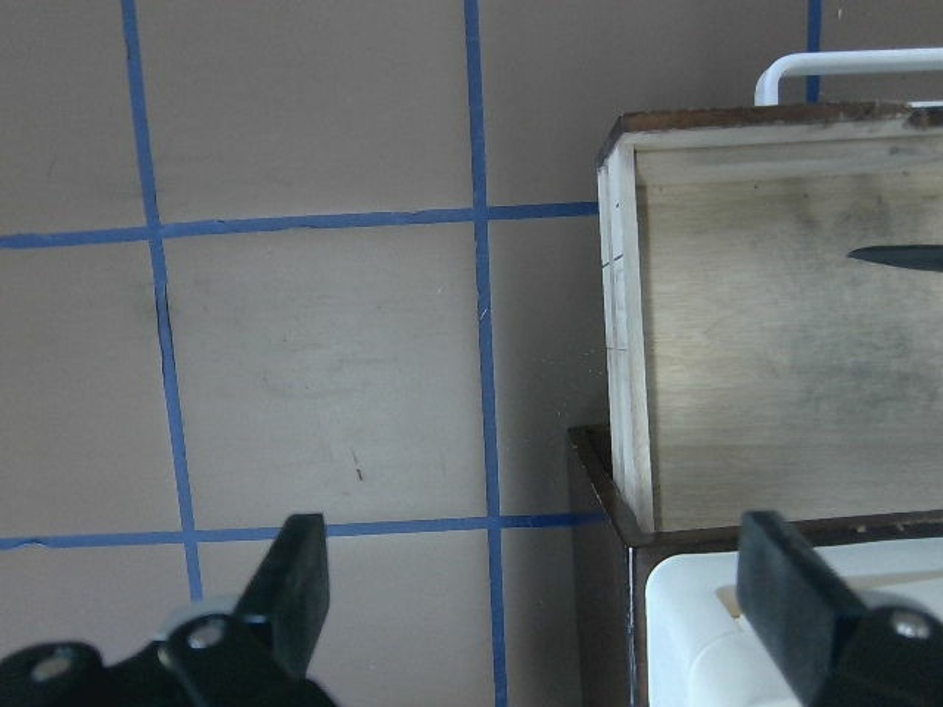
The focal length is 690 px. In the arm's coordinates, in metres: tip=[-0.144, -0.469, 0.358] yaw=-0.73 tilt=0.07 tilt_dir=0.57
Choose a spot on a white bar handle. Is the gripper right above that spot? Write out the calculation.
White bar handle: pixel (875, 59)
Going straight down, the gripper lands at: (501, 335)
Gap right in the image ≈ 0.194 m
Gap up in the image ≈ 0.159 m
Image right, in the arm's axes = (cos(yaw), sin(yaw)) = (cos(-0.73), sin(-0.73)) = (0.745, -0.667)
Image up, in the arm's axes = (-sin(yaw), cos(yaw)) = (0.667, 0.745)
Move = gap right × image right + gap up × image up = 0.194 × (0.745, -0.667) + 0.159 × (0.667, 0.745) = (0.251, -0.011) m
New position = tip + move = (-0.144, -0.469) + (0.251, -0.011) = (0.107, -0.480) m
Length of the move = √(0.251² + (-0.011)²) = 0.251 m
Lined up (within 0.02 m)? 0.251 ≥ 0.02, so no
